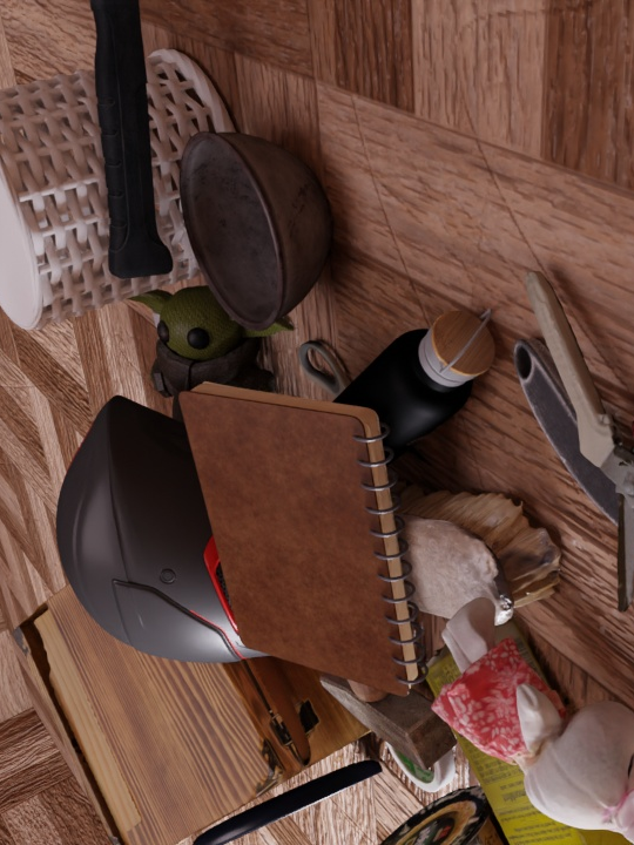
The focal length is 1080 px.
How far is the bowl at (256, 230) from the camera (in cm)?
78.5
